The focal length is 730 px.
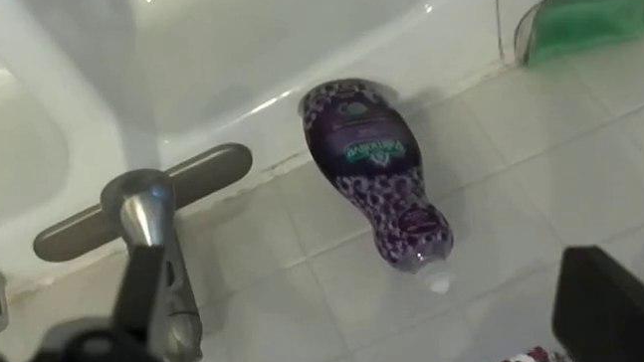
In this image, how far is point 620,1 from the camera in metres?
0.772

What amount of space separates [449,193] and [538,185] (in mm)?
84

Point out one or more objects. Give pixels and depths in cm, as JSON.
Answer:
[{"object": "purple patterned bottle", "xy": [377, 174], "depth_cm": 66.7}]

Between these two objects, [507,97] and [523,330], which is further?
[507,97]

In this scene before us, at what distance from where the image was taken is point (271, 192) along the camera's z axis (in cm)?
81.1

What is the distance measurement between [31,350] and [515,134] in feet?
1.888

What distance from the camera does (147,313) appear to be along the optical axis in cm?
12.4

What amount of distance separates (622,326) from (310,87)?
61.1cm

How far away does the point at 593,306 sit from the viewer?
0.500ft

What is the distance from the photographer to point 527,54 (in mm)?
815

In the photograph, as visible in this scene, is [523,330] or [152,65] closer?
[523,330]

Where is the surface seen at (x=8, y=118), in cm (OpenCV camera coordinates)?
(-35.9, -7.2, 79.9)

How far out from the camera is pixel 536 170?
755 mm

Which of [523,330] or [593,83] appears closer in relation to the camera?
[523,330]

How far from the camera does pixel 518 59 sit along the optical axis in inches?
32.47

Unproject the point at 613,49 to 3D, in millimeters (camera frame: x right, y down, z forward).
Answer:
(301, -138, 810)

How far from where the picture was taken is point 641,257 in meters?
0.692

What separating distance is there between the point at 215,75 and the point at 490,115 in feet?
0.960
